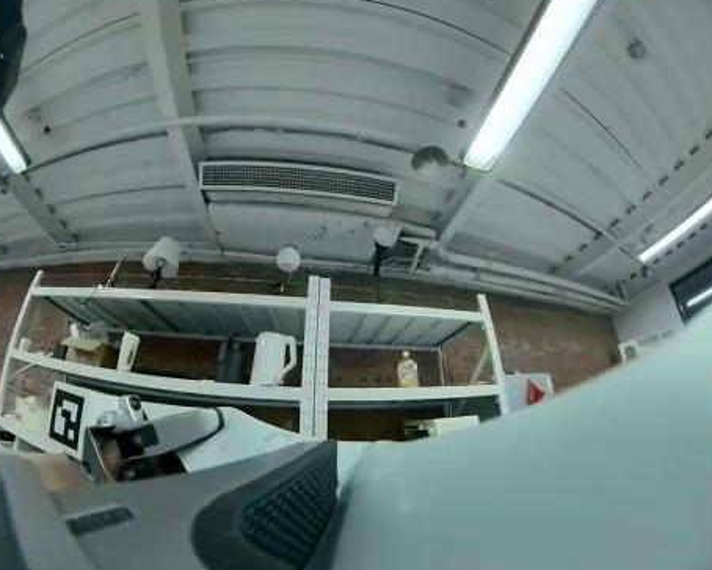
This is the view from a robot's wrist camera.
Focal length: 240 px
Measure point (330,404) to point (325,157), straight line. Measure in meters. 1.64 meters.
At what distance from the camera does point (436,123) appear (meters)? 1.34 meters.
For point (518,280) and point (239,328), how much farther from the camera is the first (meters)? 0.72 meters.
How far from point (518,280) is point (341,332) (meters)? 1.85 meters.
